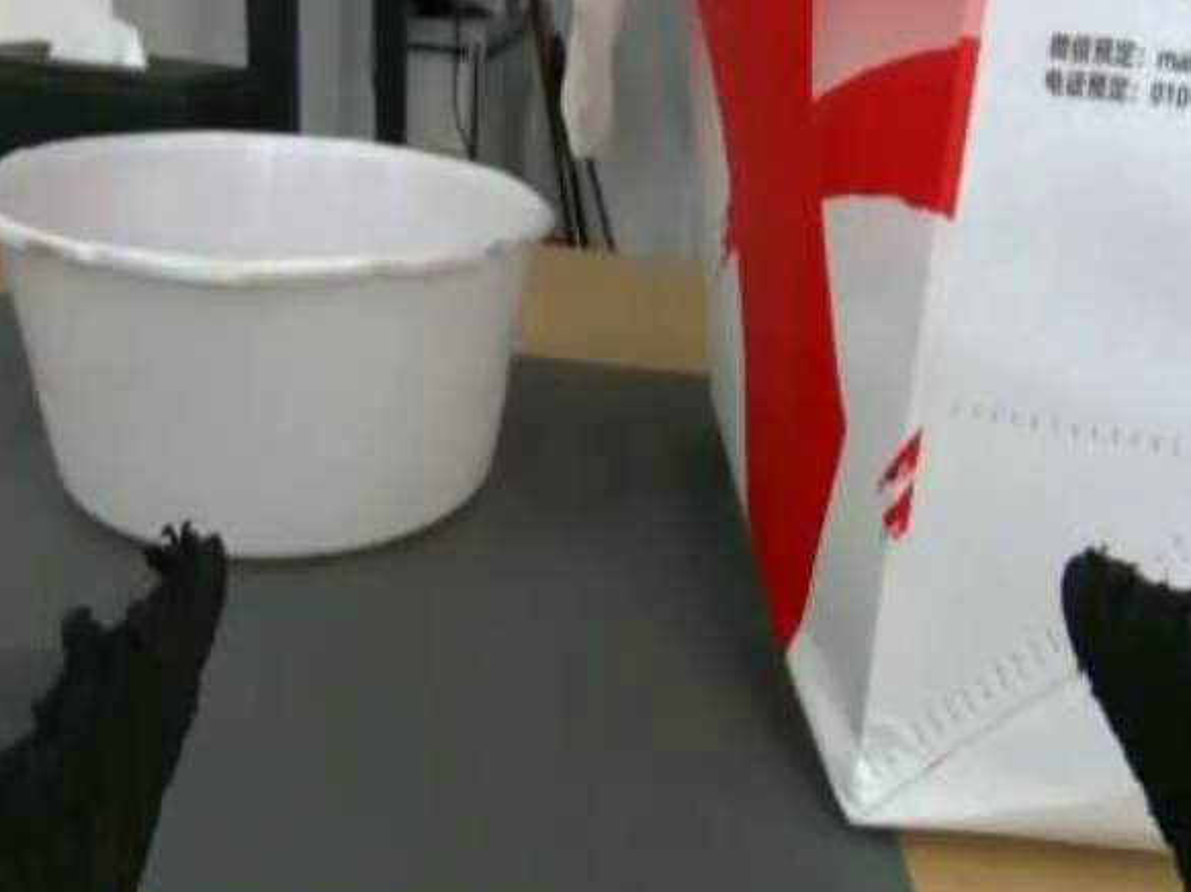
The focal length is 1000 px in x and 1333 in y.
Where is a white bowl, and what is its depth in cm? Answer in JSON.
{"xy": [265, 318], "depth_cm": 33.5}
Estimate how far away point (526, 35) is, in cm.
271.8
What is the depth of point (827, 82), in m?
0.266
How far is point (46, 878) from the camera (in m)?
0.082
